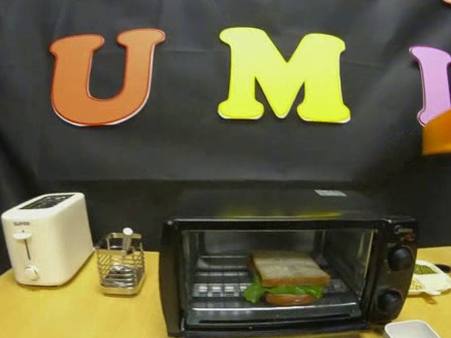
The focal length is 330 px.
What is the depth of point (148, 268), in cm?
62.3
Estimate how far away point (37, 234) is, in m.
0.472
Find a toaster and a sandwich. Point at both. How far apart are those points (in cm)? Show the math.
Toaster: at (46, 225), depth ≈ 47.6 cm
Sandwich: at (290, 281), depth ≈ 42.2 cm
Difference in the image plane ≈ 39.4 cm
Depth difference = 47.6 - 42.2 = 5.4 cm
Straight-line distance = sqrt(difference in the image plane^2 + depth difference^2) = sqrt(39.4^2 + 5.4^2) = 39.8 cm
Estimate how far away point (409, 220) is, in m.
0.370
